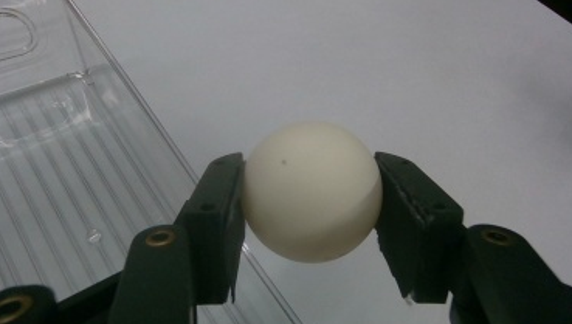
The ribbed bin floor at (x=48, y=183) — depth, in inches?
7.9 inches, roughly.

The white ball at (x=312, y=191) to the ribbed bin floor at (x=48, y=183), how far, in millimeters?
Close to 196 millimeters.

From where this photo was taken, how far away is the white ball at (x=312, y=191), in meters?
Estimated at 0.077 meters.

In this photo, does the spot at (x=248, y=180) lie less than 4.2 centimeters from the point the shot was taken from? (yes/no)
no

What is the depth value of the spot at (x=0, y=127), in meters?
About 0.211 meters from the camera.

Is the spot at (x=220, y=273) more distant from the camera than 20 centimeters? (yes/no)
no

